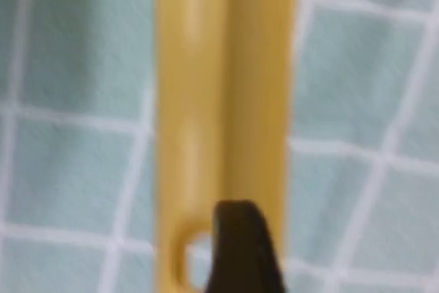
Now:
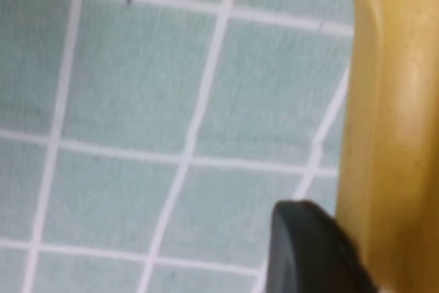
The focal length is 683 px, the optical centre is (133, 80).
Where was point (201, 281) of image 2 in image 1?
hidden
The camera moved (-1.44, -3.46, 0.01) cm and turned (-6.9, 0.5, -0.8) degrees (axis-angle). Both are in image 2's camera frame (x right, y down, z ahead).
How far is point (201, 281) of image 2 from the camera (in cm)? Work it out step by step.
Match in image 1: hidden, so can't triangulate
Depth by eye ≈ 23.9 cm
